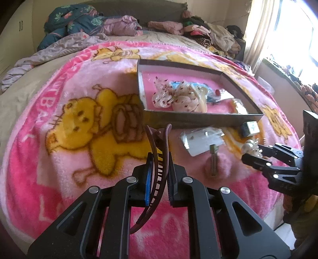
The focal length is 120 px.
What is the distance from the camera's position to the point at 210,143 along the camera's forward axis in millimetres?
180

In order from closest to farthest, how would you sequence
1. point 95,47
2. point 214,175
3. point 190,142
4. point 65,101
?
point 214,175 < point 190,142 < point 65,101 < point 95,47

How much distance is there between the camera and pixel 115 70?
1.018ft

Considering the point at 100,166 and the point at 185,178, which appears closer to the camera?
the point at 185,178

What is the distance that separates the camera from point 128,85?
27.0 centimetres

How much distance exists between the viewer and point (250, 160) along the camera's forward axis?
14.6 cm

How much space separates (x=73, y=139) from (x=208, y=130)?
0.218 m

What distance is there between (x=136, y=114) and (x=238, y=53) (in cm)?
204.2

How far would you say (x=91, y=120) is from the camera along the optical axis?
0.185 m

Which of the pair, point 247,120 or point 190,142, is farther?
point 247,120

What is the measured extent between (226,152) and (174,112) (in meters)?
0.122

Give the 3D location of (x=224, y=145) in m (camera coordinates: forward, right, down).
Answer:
(0.201, 0.122, 0.033)

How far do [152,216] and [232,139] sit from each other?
20.2cm

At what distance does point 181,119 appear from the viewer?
7.07 inches

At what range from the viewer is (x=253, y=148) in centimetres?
15.2

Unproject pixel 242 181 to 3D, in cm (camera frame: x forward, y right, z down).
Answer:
(16.0, 14.5, 9.4)

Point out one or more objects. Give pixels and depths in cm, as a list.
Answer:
- long mauve hair clip (159,139): 11.0 cm

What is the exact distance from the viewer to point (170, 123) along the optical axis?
0.183 m
